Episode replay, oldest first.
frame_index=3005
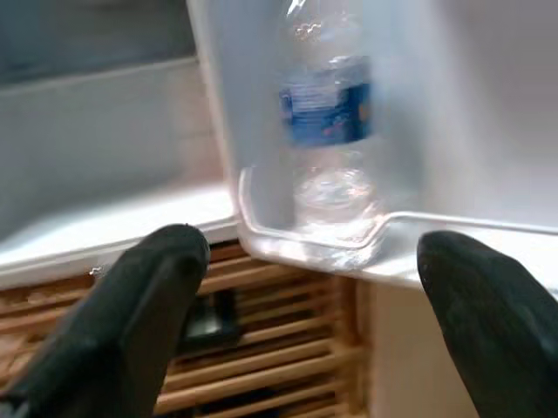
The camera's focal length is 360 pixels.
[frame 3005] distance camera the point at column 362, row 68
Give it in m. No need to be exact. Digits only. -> 0.24
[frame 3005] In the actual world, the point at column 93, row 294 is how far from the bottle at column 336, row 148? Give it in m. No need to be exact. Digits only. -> 0.22
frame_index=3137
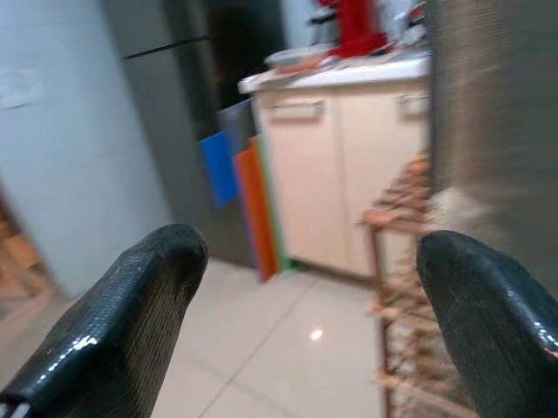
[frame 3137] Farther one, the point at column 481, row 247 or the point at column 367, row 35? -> point at column 367, row 35
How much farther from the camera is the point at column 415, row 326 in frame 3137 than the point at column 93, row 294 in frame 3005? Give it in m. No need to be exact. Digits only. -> 0.56
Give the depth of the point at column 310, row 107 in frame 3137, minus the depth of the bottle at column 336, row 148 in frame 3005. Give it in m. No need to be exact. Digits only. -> 0.77
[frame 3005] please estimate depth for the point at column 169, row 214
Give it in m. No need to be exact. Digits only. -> 0.49
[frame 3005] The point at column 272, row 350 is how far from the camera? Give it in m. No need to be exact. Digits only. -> 0.56
